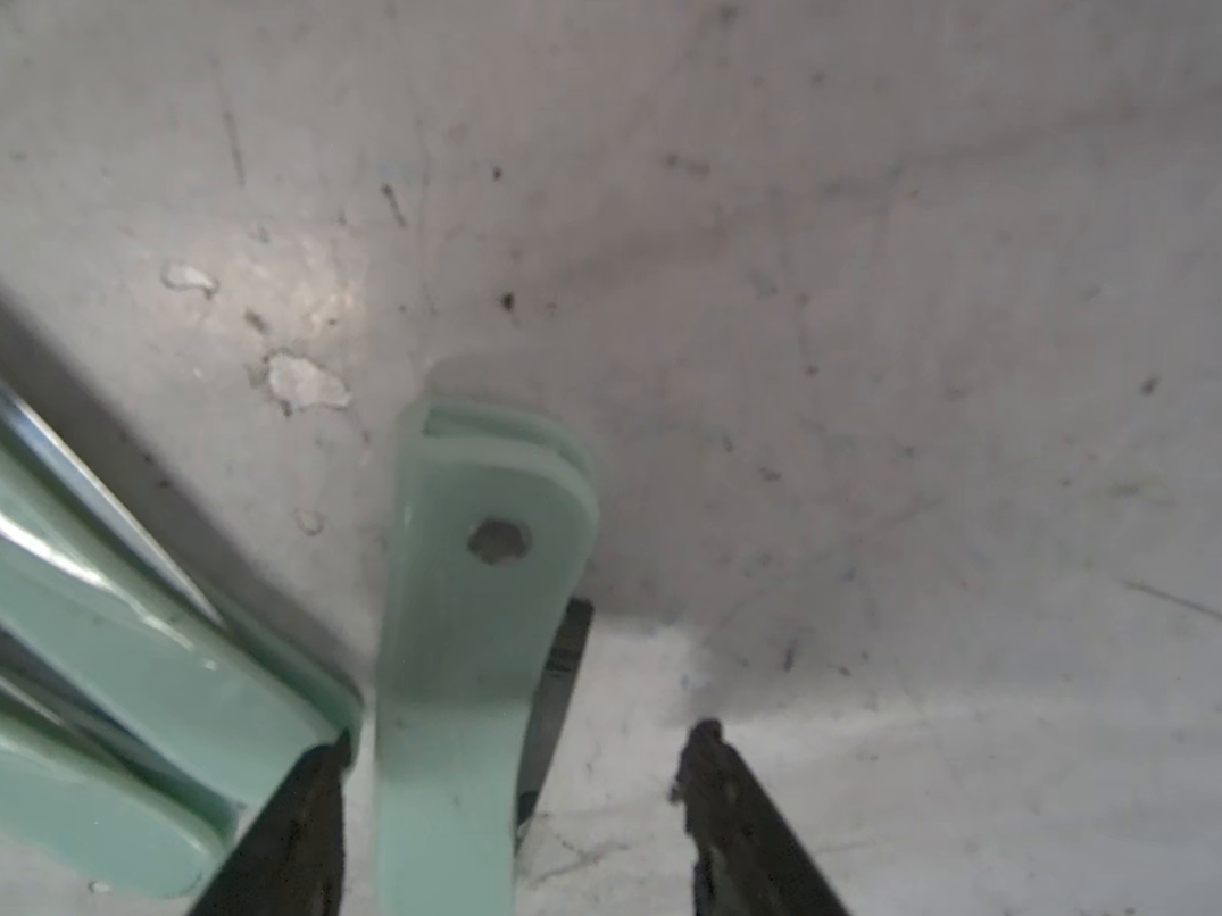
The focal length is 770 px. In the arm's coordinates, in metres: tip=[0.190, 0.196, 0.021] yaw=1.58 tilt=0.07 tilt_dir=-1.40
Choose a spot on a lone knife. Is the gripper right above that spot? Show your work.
Lone knife: pixel (472, 684)
Going straight down, the gripper lands at: (528, 767)
Error right in the image ~ -0.007 m
Error up in the image ~ 0.015 m
Image right, in the arm's axes = (cos(yaw), sin(yaw)) = (cos(1.58), sin(1.58)) = (-0.009, 1.000)
Image up, in the arm's axes = (-sin(yaw), cos(yaw)) = (-1.000, -0.009)
Move = error right * image right + error up * image up = -0.007 * (-0.009, 1.000) + 0.015 * (-1.000, -0.009) = (-0.015, -0.007) m
Goal = tip + move = (0.190, 0.196) + (-0.015, -0.007) = (0.175, 0.189) m
Length of the move = sqrt((-0.015)**2 + (-0.007)**2) = 0.017 m
Lined up (within 0.02 m)? 0.017 < 0.02, so yes
